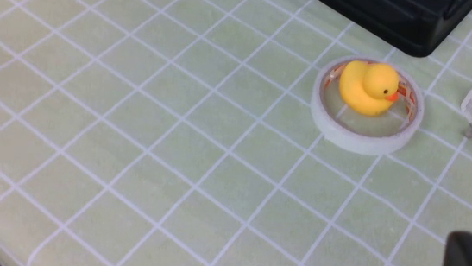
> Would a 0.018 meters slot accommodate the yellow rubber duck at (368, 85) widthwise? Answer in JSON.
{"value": false}
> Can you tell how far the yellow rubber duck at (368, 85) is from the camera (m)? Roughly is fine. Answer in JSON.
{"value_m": 0.39}
